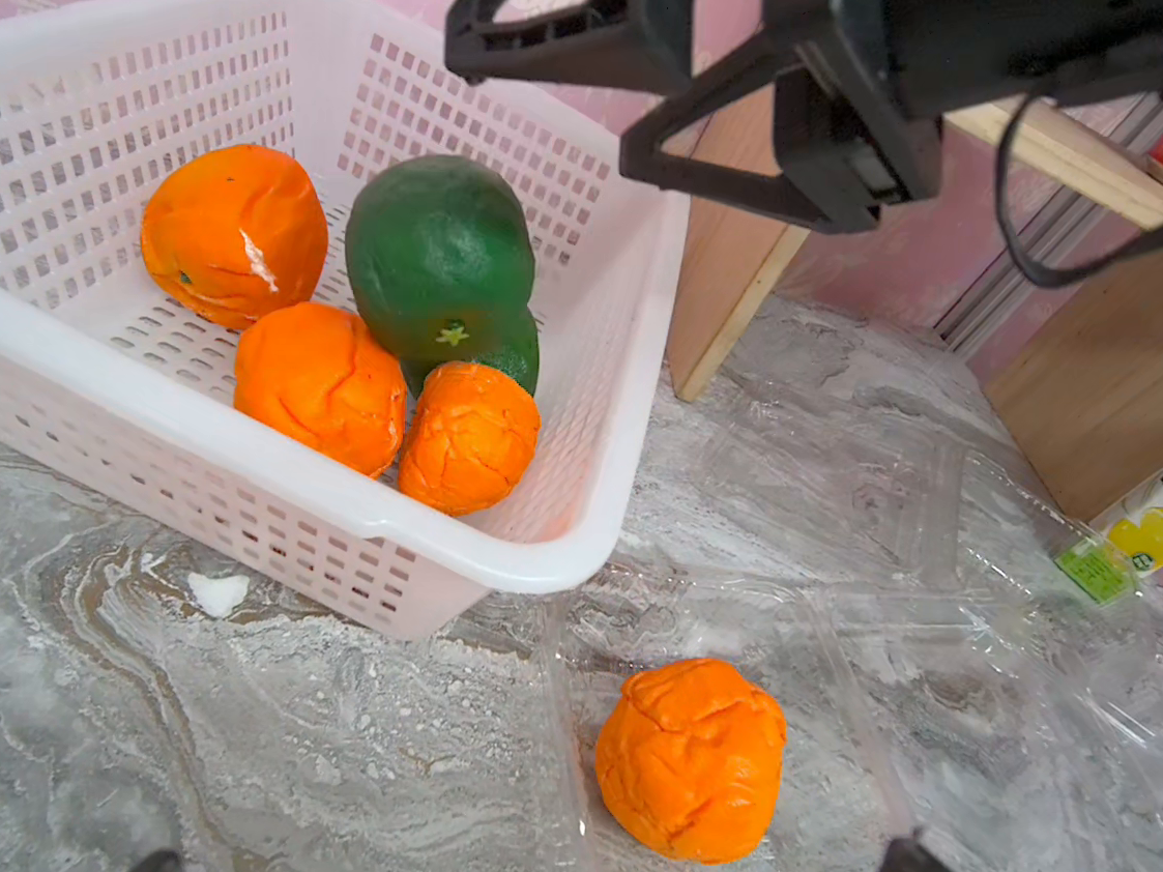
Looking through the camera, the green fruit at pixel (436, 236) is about twenty-five centimetres away.
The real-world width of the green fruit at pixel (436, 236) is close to seven centimetres.
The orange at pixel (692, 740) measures six centimetres across.
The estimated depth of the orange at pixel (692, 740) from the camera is twenty-three centimetres.
